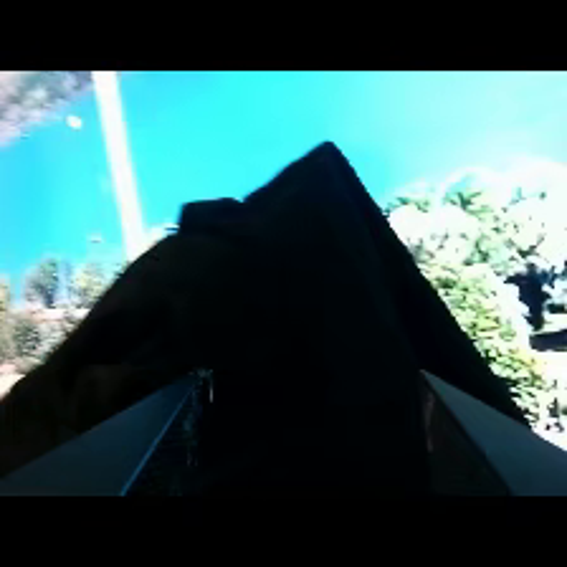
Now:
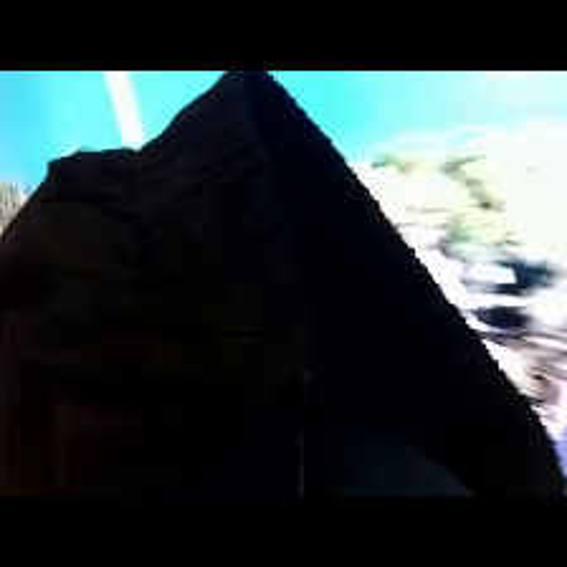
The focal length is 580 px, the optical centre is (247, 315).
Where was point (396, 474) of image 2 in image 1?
on the gripper
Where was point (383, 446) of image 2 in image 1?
on the gripper
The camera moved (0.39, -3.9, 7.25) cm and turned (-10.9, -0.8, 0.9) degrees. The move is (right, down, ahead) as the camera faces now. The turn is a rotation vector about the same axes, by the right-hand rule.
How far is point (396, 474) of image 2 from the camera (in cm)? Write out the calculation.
In image 1: it moves with the camera, so can't triangulate
Depth ≈ 10.4 cm
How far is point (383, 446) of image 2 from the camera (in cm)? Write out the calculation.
In image 1: it moves with the camera, so can't triangulate
Depth ≈ 11.5 cm
